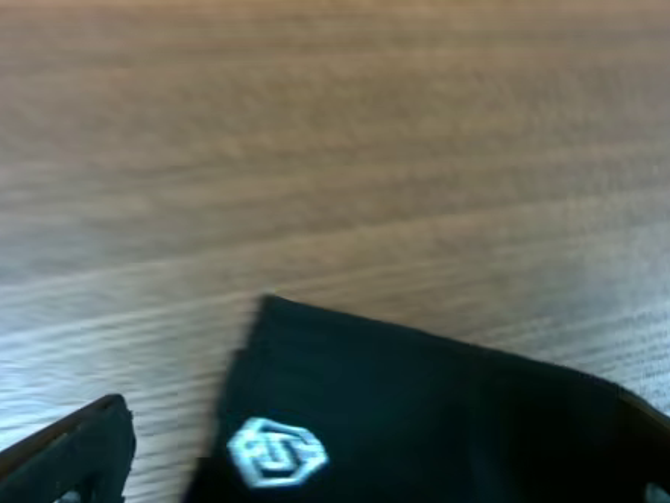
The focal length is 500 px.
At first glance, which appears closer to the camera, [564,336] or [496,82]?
[564,336]

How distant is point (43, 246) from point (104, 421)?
0.077 m

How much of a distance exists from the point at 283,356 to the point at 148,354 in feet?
0.120

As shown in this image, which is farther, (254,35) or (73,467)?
(254,35)

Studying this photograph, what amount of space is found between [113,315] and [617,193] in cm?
16.9

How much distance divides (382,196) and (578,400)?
0.283ft

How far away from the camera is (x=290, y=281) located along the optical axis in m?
0.149

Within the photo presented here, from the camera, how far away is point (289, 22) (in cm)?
17.7

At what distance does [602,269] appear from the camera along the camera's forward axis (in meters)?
0.159

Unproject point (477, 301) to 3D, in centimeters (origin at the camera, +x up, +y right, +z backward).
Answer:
(-1.6, 4.5, -15.2)

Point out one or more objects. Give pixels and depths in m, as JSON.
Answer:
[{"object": "black shirt", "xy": [494, 426], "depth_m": 0.139}]

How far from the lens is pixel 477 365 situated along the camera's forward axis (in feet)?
0.471

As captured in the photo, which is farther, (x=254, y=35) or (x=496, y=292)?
(x=254, y=35)

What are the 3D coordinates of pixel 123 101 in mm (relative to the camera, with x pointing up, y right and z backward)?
(48, -67, -162)

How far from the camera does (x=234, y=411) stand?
13.6 cm

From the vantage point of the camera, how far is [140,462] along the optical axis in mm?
131

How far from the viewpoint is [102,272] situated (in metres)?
0.145

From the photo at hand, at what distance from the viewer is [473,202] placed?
0.162 meters
